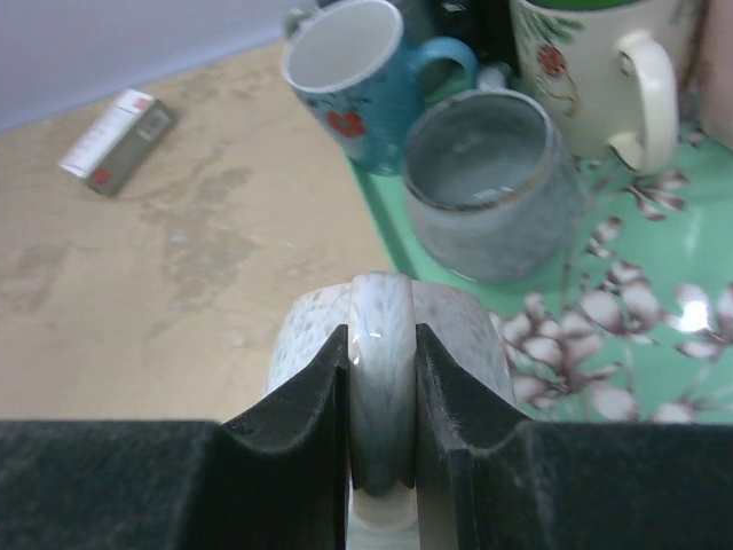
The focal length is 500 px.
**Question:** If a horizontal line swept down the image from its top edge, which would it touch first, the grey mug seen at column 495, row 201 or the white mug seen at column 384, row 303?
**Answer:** The grey mug.

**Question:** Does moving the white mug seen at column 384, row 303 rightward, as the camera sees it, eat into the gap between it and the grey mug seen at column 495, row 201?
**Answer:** Yes.

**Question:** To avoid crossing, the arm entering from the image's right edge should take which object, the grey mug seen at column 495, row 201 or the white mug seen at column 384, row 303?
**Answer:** The grey mug.

